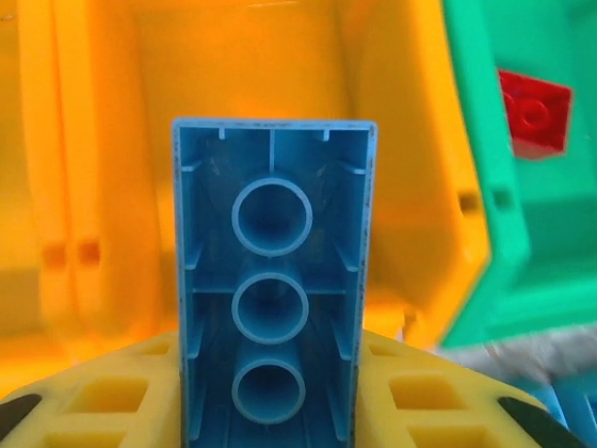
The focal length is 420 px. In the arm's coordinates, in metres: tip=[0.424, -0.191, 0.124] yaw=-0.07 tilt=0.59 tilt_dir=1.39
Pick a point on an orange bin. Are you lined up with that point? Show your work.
Orange bin: at (235, 37)
Where the gripper would land: (266, 355)
Gap right in the image ≈ -0.008 m
Gap up in the image ≈ 0.128 m
Image right, in the arm's axes = (cos(yaw), sin(yaw)) = (cos(-0.07), sin(-0.07)) = (0.998, -0.070)
Image up, in the arm's axes = (-sin(yaw), cos(yaw)) = (0.070, 0.998)
Move = gap right × image right + gap up × image up = -0.008 × (0.998, -0.070) + 0.128 × (0.070, 0.998) = (0.001, 0.128) m
Goal = tip + move = (0.424, -0.191) + (0.001, 0.128) = (0.425, -0.063) m
Distance to move = √(0.001² + 0.128²) = 0.128 m
Lined up (within 0.02 m)? 0.128 ≥ 0.02, so no
